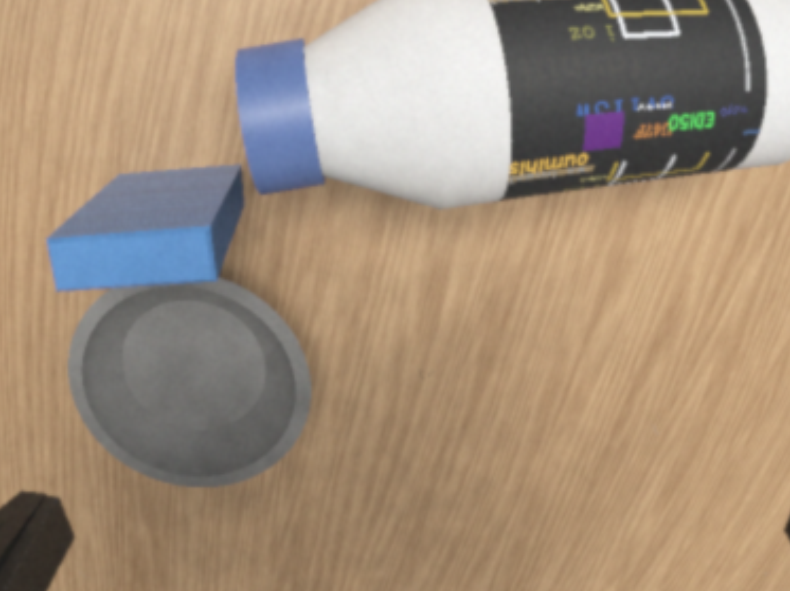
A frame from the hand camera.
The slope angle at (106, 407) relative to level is 54°.
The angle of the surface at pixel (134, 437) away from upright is 37°.
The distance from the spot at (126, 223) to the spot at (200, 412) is 3.1 inches.
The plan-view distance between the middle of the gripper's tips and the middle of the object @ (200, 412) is 2.1 inches.
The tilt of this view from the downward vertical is 24°.
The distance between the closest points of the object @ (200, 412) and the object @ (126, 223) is 0.4 inches.
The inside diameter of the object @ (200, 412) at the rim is 2.2 inches.
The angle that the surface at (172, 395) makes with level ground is 0°.
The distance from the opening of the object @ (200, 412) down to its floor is 0.4 inches.
